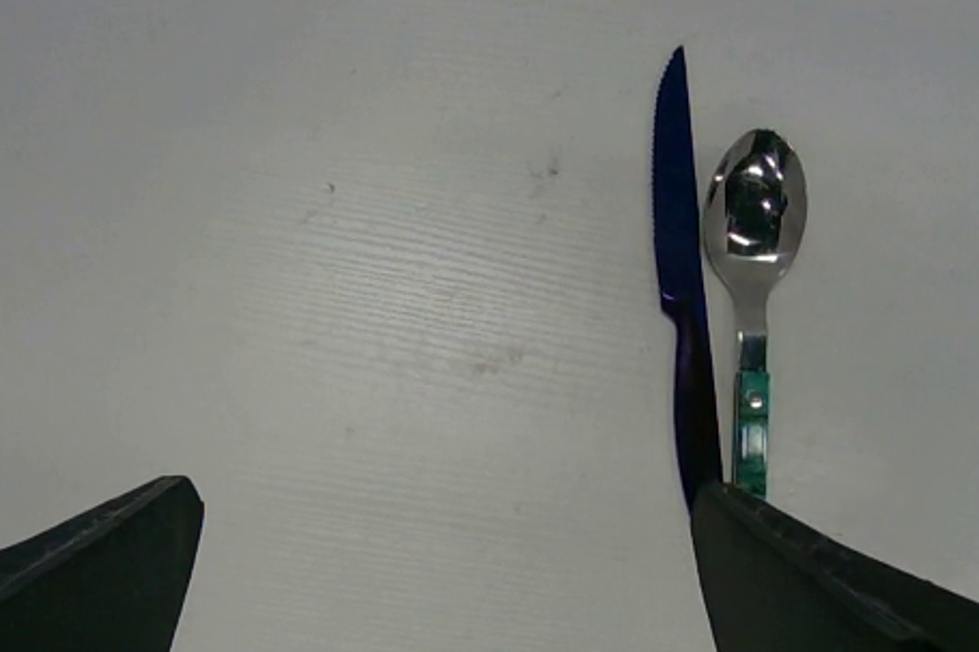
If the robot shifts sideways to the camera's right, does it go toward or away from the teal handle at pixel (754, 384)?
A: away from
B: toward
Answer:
B
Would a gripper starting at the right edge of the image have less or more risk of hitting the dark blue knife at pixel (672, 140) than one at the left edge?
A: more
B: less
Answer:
A
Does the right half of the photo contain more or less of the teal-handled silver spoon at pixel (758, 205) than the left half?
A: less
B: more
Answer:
B
